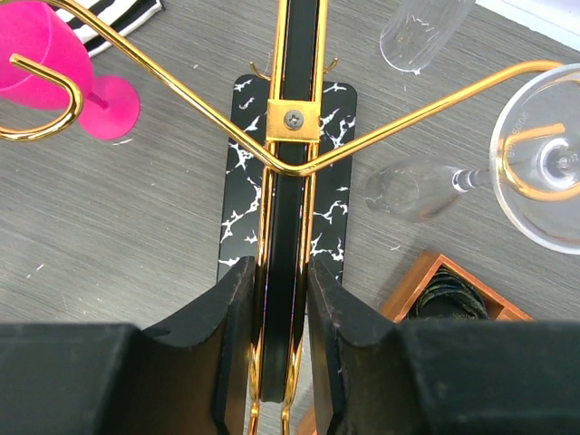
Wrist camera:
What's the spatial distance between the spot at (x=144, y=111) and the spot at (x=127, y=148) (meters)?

0.048

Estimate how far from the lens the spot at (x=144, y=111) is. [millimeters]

413

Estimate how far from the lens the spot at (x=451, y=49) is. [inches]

16.6

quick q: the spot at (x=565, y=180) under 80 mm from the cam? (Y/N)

N

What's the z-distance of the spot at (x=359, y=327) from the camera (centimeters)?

7.5

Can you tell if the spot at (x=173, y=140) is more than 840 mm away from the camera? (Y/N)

N

